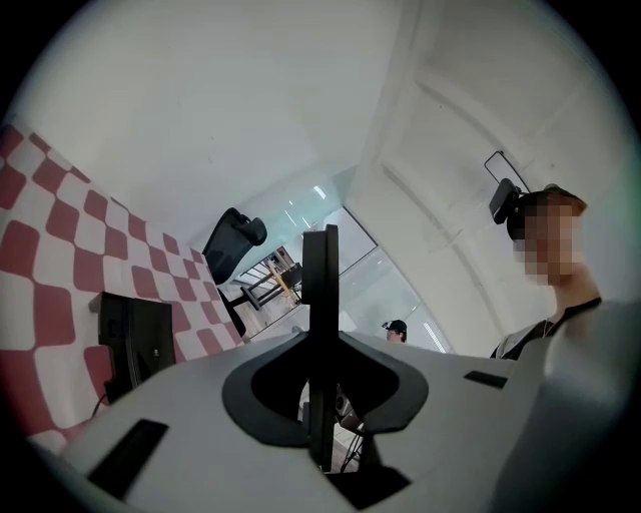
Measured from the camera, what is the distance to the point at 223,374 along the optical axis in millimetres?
54

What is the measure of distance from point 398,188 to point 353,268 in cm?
157.7

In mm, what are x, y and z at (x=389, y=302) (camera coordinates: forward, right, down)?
(2059, 996, 602)

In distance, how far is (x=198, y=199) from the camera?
82.1cm

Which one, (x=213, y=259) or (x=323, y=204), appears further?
(x=323, y=204)

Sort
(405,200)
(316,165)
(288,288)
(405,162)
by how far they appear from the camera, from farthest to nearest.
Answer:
(288,288) > (405,200) > (405,162) > (316,165)

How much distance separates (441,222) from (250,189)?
2.528 m

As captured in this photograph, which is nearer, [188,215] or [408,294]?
[188,215]

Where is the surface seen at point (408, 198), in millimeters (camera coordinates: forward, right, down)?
(2223, 1458, -1035)

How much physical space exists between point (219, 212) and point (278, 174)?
562 millimetres

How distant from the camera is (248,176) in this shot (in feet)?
3.141

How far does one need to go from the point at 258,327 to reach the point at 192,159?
2.428 m

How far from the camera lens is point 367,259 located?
2.150 m

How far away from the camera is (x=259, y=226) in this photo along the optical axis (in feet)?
3.248

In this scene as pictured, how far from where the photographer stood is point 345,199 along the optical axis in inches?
86.71

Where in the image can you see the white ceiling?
(199, 101)

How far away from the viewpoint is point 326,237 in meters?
0.104

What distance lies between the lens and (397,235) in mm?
2115
